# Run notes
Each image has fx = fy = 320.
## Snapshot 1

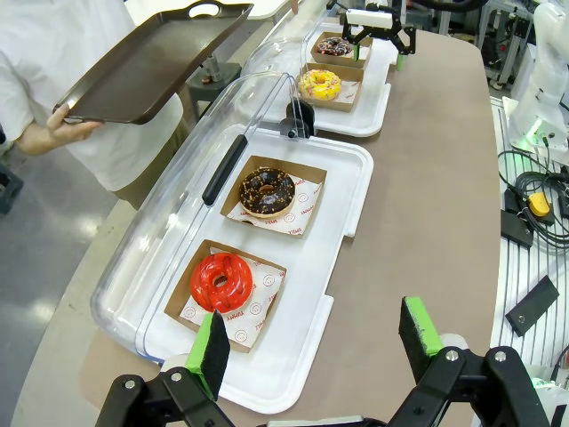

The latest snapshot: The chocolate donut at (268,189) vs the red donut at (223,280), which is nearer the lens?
the red donut

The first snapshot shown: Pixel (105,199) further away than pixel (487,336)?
yes

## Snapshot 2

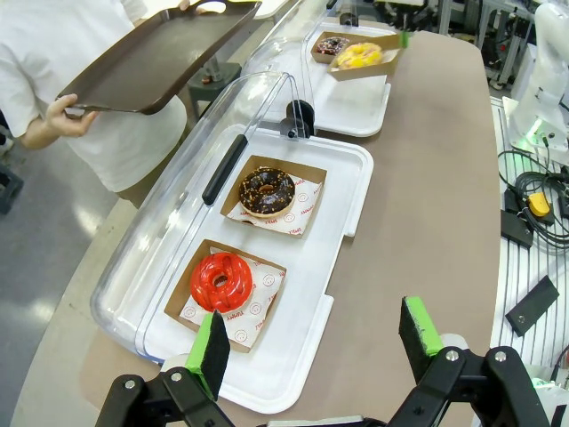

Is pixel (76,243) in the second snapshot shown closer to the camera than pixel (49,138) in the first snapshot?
no

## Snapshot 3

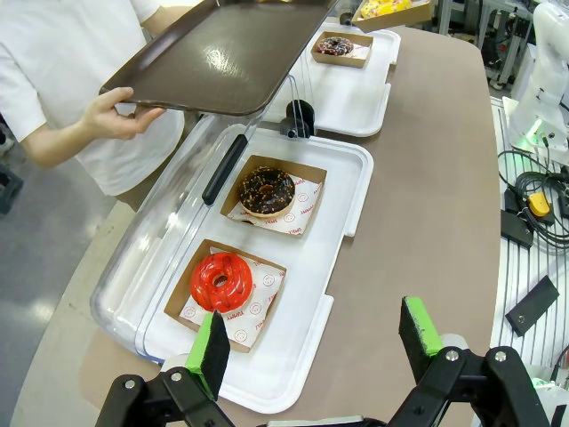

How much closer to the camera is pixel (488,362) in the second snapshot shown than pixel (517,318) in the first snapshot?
16 in

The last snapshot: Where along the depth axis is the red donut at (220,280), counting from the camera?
18 in

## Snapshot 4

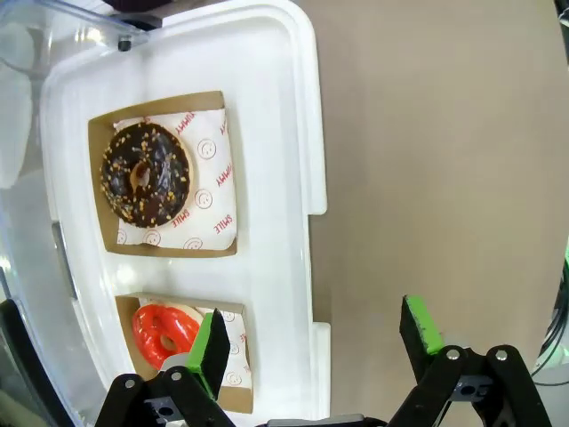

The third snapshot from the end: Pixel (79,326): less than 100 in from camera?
yes

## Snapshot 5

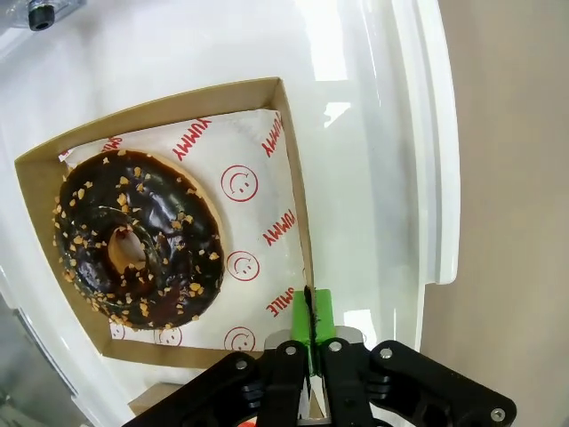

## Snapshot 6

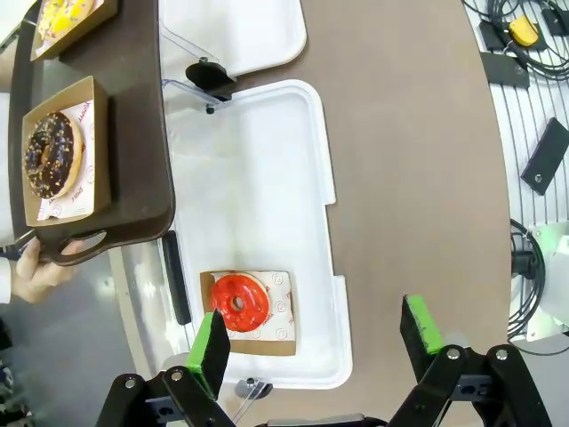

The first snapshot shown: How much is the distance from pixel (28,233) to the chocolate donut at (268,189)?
81 in

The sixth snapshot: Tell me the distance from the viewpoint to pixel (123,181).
11 in

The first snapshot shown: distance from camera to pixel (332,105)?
25 in

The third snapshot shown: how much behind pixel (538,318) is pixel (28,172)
60 in

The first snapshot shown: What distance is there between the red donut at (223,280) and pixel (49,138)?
17 in

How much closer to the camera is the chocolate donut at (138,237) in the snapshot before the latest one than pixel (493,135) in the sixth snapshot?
10 in

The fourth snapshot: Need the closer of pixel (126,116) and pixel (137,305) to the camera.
pixel (126,116)

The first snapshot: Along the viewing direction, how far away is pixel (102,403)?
16 in

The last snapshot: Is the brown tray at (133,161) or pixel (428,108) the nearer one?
the brown tray at (133,161)

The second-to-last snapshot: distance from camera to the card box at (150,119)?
5 in

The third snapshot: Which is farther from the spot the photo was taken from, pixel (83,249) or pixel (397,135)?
pixel (83,249)

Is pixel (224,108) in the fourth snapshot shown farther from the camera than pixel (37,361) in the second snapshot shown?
no

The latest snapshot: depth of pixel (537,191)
19 in

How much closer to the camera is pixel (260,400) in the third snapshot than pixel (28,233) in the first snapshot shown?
52 in

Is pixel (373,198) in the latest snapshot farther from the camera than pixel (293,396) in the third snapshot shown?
yes

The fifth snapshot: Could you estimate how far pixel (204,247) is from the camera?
5 in

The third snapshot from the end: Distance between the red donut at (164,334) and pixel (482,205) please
13 in

